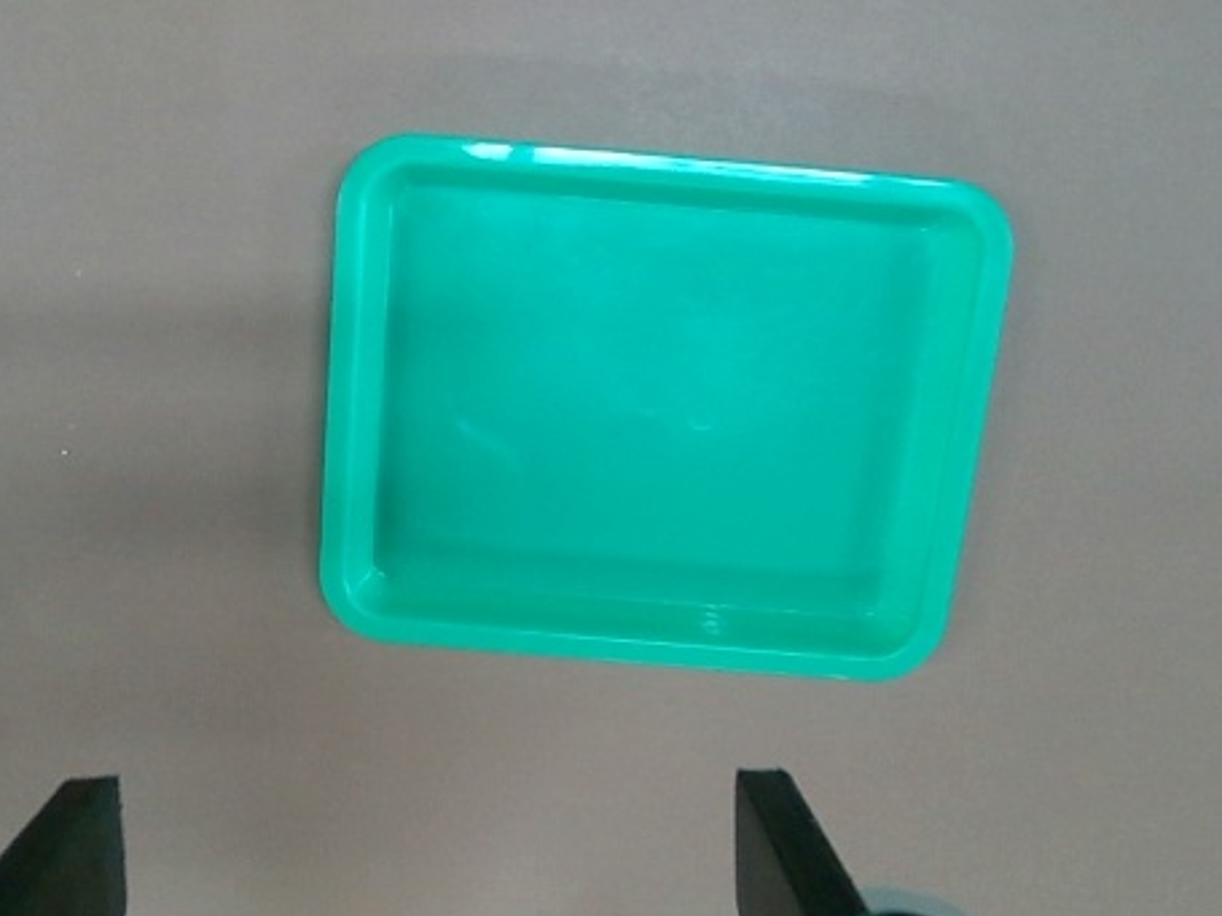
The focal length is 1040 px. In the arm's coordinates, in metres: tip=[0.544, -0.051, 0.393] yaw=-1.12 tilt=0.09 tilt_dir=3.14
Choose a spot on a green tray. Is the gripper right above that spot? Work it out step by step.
Green tray: at (662, 401)
Spot straight below the gripper: (501, 377)
Offset right in the picture ≈ 0.085 m
Offset up in the picture ≈ -0.013 m
Picture right, in the arm's axes = (cos(yaw), sin(yaw)) = (cos(-1.12), sin(-1.12)) = (0.436, -0.900)
Picture up, in the arm's axes = (-sin(yaw), cos(yaw)) = (0.900, 0.436)
Move = offset right × picture right + offset up × picture up = 0.085 × (0.436, -0.900) + (-0.013) × (0.900, 0.436) = (0.025, -0.082) m
New position = tip + move = (0.544, -0.051) + (0.025, -0.082) = (0.569, -0.133) m
Length of the move = √(0.025² + (-0.082)²) = 0.086 m
Lined up (within 0.02 m)? 0.086 ≥ 0.02, so no
